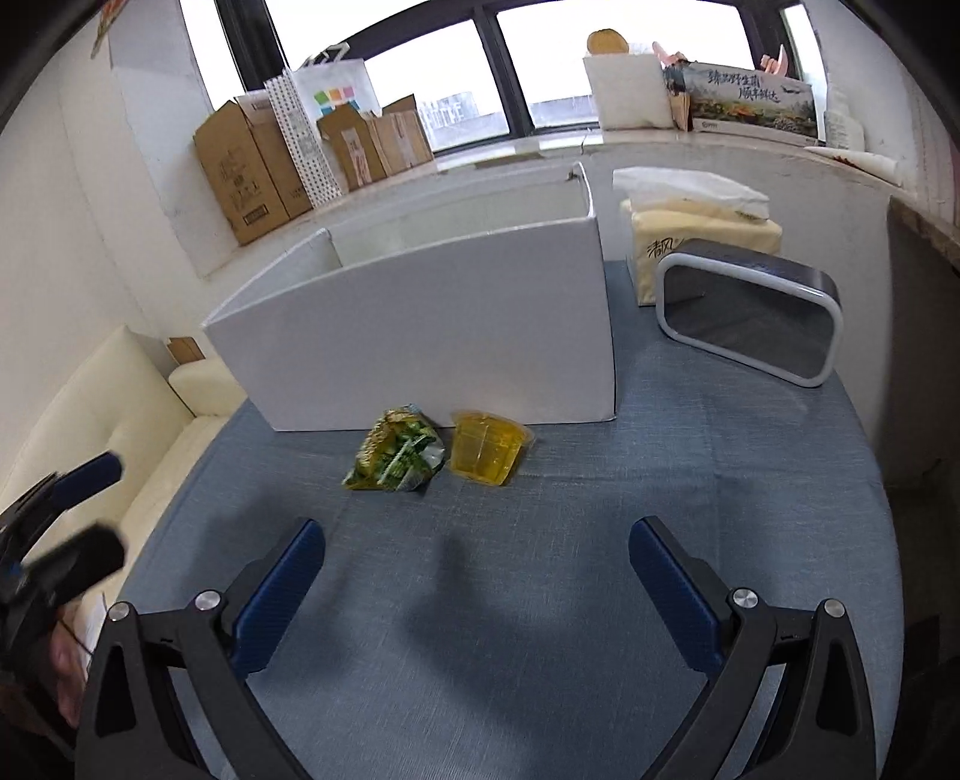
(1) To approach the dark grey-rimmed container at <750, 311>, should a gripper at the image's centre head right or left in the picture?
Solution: right
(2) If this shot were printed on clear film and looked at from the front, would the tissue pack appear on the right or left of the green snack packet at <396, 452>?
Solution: right
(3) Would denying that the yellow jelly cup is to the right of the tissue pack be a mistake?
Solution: no
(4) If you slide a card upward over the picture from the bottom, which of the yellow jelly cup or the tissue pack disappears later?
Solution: the tissue pack
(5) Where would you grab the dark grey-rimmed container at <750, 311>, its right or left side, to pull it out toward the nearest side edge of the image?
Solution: right
